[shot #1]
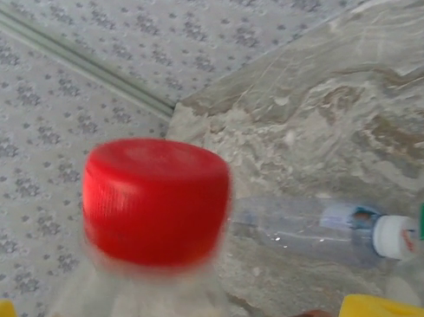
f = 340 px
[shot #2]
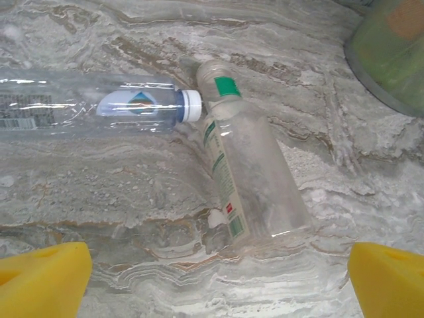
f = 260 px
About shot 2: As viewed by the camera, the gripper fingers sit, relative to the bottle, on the right.
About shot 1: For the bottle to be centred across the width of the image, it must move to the left.
